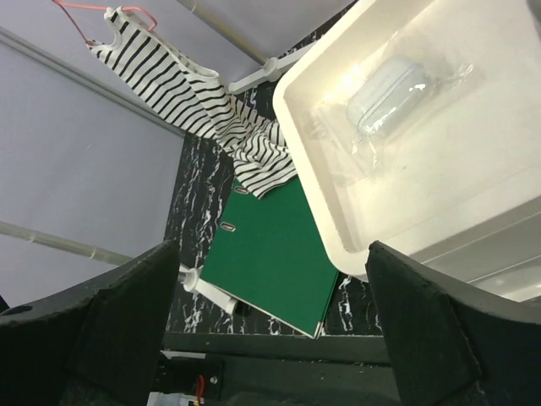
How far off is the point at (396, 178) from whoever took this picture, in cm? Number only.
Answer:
22.8
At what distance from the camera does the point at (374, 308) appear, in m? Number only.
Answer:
0.466
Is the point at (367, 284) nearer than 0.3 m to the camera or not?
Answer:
no
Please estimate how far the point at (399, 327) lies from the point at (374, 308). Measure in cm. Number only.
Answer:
38.2
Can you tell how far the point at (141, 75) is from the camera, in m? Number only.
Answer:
0.669
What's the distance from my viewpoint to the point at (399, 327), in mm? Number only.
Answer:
112
